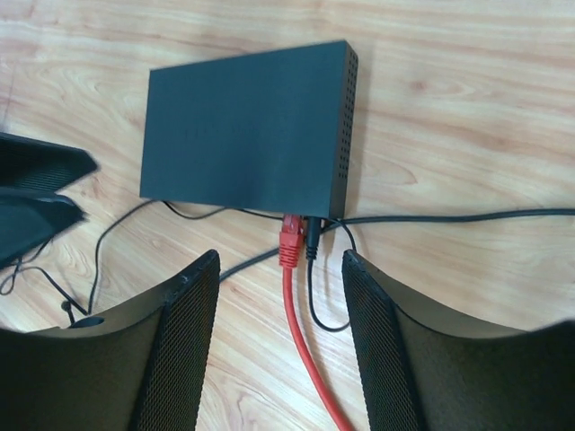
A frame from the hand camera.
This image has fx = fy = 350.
estimated width of the switch = 9.8 cm.
distance from camera to the switch = 22.0 cm.
